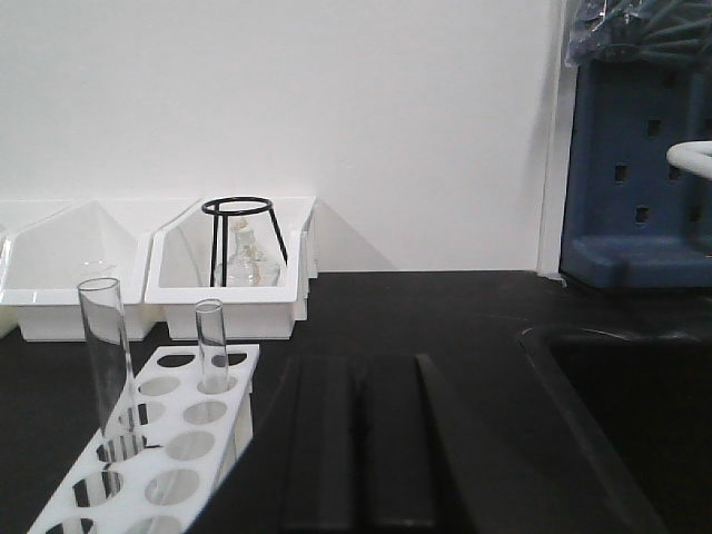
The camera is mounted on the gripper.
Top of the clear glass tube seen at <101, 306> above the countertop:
0.186 m.
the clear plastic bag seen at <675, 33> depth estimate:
0.613 m.
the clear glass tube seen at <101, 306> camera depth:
0.241 m.
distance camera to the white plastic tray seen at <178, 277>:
0.630 m.
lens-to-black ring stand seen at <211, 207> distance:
0.663 m.
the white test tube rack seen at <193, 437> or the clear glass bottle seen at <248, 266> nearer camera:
The white test tube rack.
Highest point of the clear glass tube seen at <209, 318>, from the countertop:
0.148 m.
